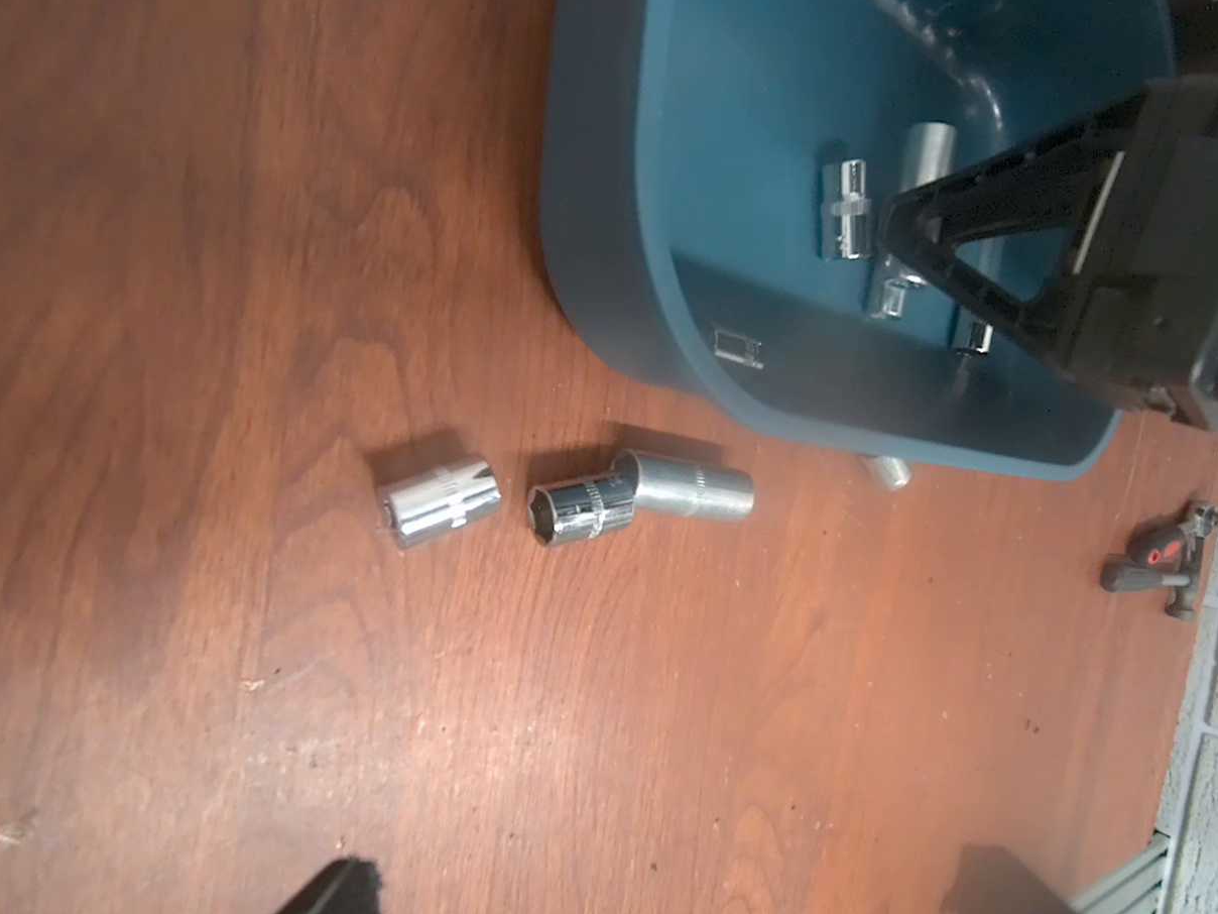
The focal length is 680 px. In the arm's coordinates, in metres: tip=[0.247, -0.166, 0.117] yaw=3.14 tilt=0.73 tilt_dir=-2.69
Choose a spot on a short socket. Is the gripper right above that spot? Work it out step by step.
Short socket: pixel (450, 494)
Going straight down, the gripper lands at: (420, 629)
Error right in the image: about 0.004 m
Error up in the image: about 0.035 m
Image right, in the arm's axes = (cos(yaw), sin(yaw)) = (cos(3.14), sin(3.14)) = (-1.000, 0.002)
Image up, in the arm's axes = (-sin(yaw), cos(yaw)) = (-0.002, -1.000)
Move = error right * image right + error up * image up = 0.004 * (-1.000, 0.002) + 0.035 * (-0.002, -1.000) = (-0.004, -0.035) m
New position = tip + move = (0.247, -0.166) + (-0.004, -0.035) = (0.243, -0.201) m
Distance to move = sqrt((-0.004)^2 + (-0.035)^2) = 0.035 m
Lined up (within 0.02 m)? 0.035 >= 0.02, so no
